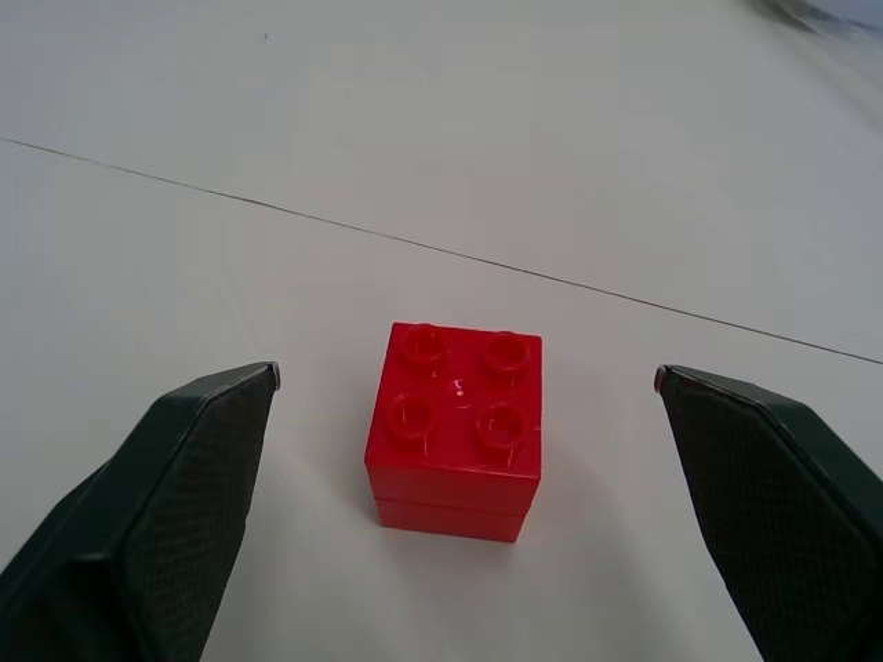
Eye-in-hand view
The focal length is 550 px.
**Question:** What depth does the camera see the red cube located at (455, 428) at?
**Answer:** approx. 10.1 centimetres

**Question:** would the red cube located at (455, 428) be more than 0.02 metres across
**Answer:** yep

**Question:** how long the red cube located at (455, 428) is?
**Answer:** approx. 4.5 centimetres

